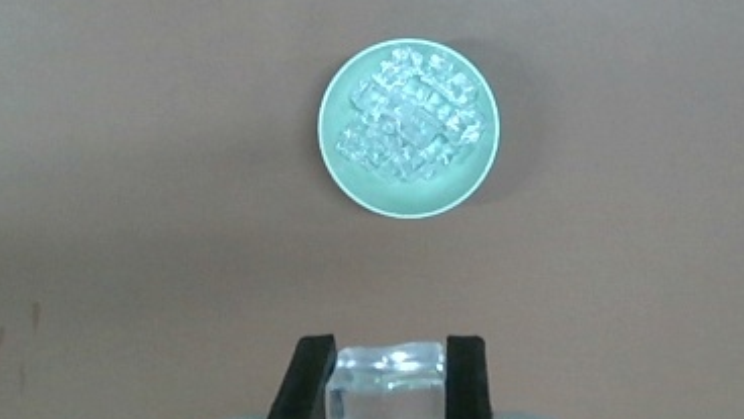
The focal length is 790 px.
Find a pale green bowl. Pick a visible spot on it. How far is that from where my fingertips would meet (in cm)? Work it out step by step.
Where the fingertips would meet: pixel (389, 379), depth: about 16.4 cm
Pale green bowl: pixel (403, 201), depth: about 59.9 cm
Ahead = object depth - fingertip depth = 59.9 - 16.4 = 43.5 cm
Right of the fingertips: about -1.8 cm
Down from the fingertips: about 2.2 cm
Total distance = sqrt(ahead^2 + right^2 + down^2) = sqrt(43.5^2 + (-1.8)^2 + 2.2^2) = 43.6 cm
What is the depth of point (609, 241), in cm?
63.9
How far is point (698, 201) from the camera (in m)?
0.635
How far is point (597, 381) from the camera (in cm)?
65.0
